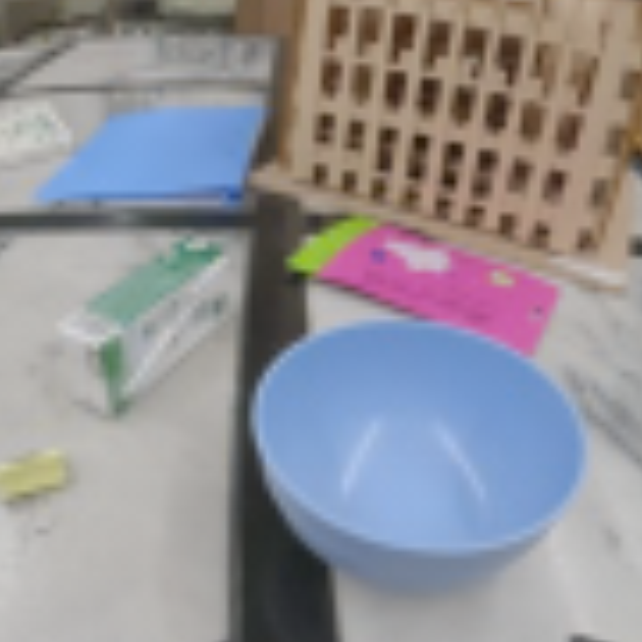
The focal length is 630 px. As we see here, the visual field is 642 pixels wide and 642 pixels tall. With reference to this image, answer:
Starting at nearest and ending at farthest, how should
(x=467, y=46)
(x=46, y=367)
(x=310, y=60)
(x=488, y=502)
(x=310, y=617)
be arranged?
(x=310, y=617) < (x=488, y=502) < (x=46, y=367) < (x=467, y=46) < (x=310, y=60)

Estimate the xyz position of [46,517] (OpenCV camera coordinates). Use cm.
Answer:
(-14.5, 9.9, 29.1)

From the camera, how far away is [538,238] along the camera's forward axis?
0.575 m

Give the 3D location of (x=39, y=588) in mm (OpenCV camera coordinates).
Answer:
(-137, 123, 255)

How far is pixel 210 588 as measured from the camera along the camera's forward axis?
268mm

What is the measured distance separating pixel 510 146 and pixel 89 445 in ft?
1.399

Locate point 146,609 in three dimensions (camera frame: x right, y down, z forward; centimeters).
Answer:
(-8.3, 12.9, 25.4)

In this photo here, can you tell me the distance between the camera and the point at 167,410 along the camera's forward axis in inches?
14.44

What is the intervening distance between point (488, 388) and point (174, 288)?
0.196 metres

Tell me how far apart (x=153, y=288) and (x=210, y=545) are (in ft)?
0.534

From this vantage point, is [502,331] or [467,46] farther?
[467,46]

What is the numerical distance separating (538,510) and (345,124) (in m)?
0.436

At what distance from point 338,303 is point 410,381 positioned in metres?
0.152

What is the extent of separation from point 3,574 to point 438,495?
0.750ft

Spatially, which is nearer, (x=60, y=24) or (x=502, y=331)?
(x=502, y=331)

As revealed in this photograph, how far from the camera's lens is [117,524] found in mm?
294

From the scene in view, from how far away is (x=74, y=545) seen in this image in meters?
0.279

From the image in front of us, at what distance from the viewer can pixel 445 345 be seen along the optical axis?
0.330m

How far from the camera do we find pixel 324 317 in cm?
46.1

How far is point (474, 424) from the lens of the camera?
1.077ft

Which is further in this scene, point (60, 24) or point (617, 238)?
point (60, 24)

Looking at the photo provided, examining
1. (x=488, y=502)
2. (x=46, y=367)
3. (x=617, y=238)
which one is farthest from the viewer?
(x=617, y=238)

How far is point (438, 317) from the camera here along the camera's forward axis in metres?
0.462
